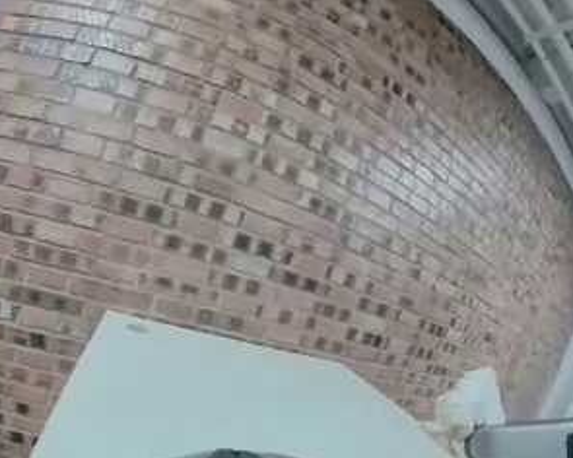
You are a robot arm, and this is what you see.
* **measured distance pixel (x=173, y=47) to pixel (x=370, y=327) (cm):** 110.4
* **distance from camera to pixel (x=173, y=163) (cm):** 75.7
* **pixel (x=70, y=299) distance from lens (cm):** 62.6
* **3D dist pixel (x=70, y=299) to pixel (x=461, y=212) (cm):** 150.2
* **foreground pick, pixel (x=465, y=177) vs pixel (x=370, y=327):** pixel (x=370, y=327)
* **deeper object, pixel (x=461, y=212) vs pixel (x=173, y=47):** pixel (x=461, y=212)
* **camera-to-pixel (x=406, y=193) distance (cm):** 111.1
